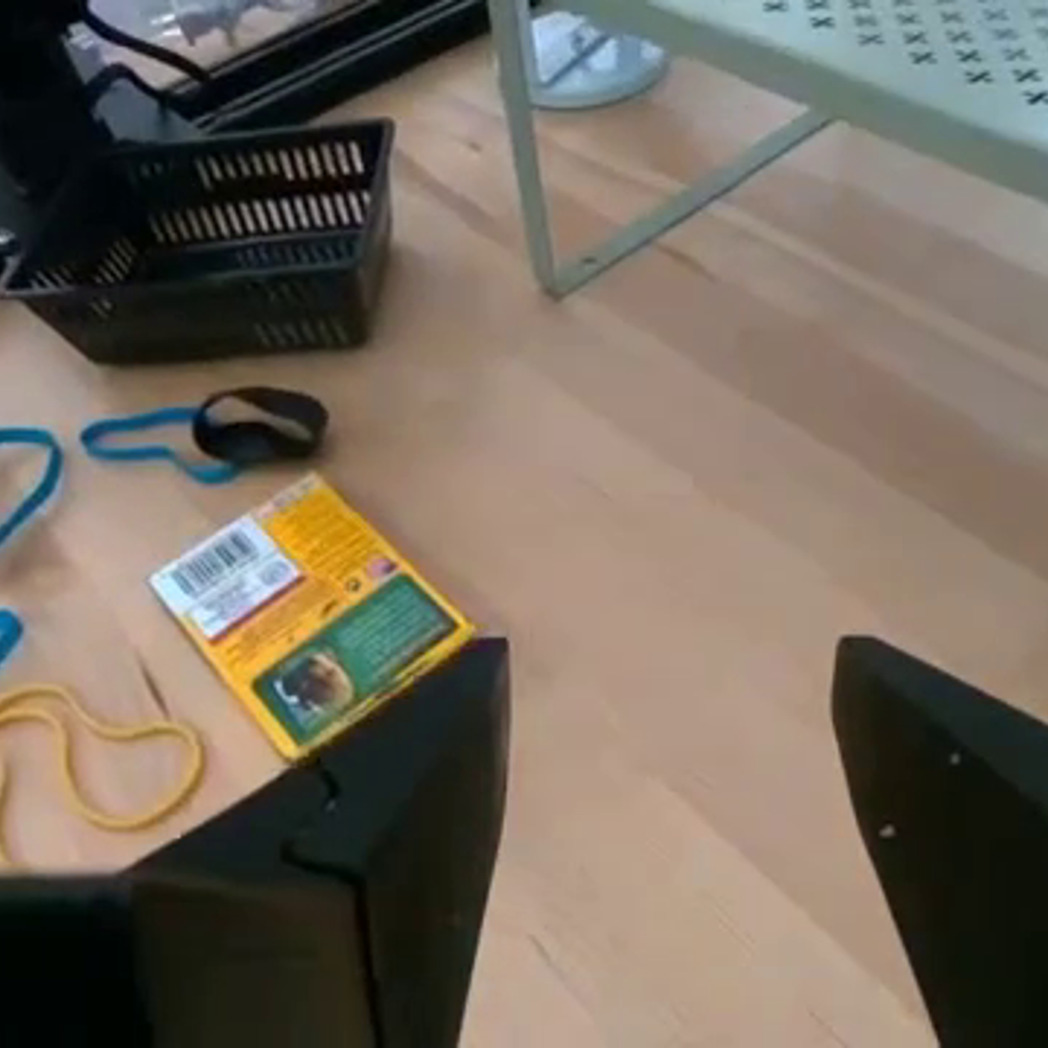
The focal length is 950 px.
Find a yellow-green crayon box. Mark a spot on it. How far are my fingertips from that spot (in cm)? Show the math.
Where the fingertips would meet: pixel (687, 680), depth ~ 10.9 cm
Yellow-green crayon box: pixel (318, 624), depth ~ 32.1 cm
Forward = object depth - fingertip depth = 32.1 - 10.9 = 21.2 cm
Right of the fingertips ~ -10.4 cm
Down from the fingertips ~ 1.7 cm
Straight-line distance = sqrt(forward**2 + right**2 + down**2) = sqrt(21.2**2 + (-10.4)**2 + 1.7**2) = 23.7 cm
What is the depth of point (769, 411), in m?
0.375
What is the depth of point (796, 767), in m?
0.283
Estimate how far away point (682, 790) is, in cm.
28.2
